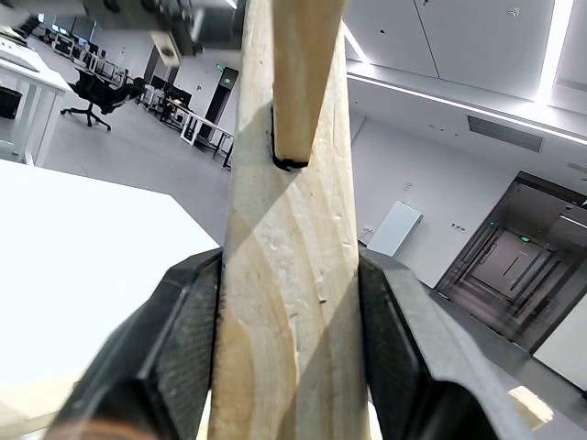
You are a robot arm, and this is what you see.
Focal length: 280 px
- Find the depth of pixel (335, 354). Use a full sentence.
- Pixel (335, 354) has a depth from the camera of 0.075 m.
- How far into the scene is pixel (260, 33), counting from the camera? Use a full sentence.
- Judging by eye, pixel (260, 33) is 0.107 m from the camera.
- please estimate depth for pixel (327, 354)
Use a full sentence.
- The distance from the camera to pixel (327, 354) is 0.075 m.
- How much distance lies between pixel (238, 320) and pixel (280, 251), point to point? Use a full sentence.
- The distance of pixel (238, 320) from pixel (280, 251) is about 0.022 m.
